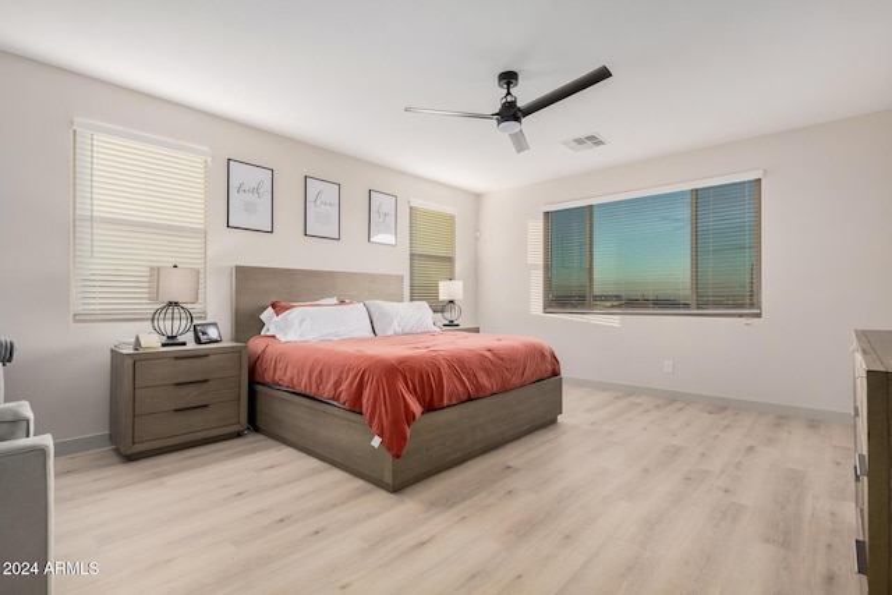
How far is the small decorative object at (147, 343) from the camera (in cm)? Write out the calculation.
Edges: (133, 343), (161, 342)
Actual size ≈ 18.5 cm
Size in the image = sqrt((161 - 133)^2 + (343 - 342)^2) = 28 px
Focal length ≈ 440 px
Depth = focal length * actual size / size in the image = 440 * 18.5 / 28 = 290.7 cm
